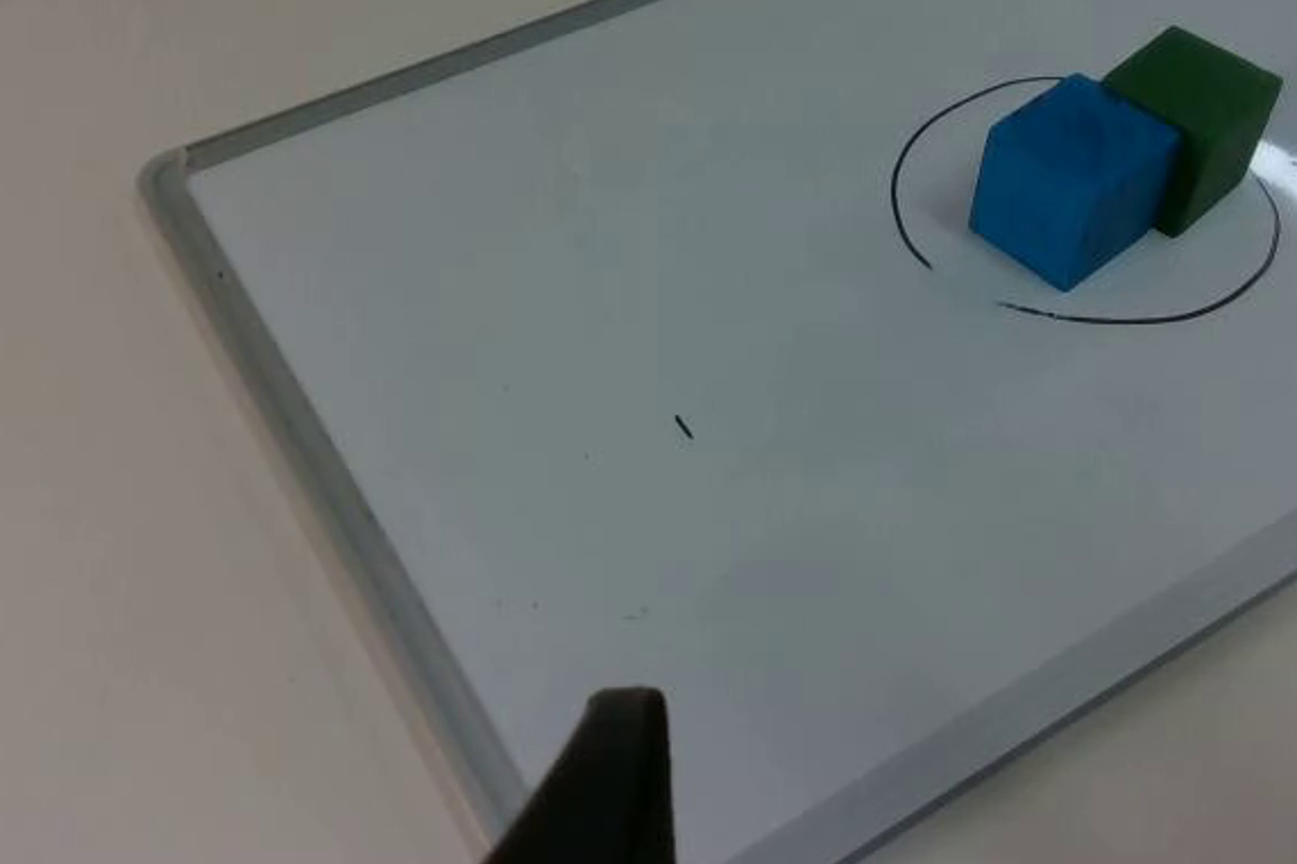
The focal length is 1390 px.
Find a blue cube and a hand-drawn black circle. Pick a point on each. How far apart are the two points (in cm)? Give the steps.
Blue cube: at (1073, 164), depth ≈ 49.0 cm
Hand-drawn black circle: at (1230, 298), depth ≈ 52.1 cm
Gap in the image plane ≈ 8.0 cm
Depth gap = 52.1 - 49.0 = 3.1 cm
Distance = √(gap in the image plane² + depth gap²) = √(8.0² + 3.1²) = 8.6 cm
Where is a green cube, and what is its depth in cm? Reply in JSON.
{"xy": [1216, 96], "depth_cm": 51.3}
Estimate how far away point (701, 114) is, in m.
0.591
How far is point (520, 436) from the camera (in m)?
0.482
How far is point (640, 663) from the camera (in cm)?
42.4
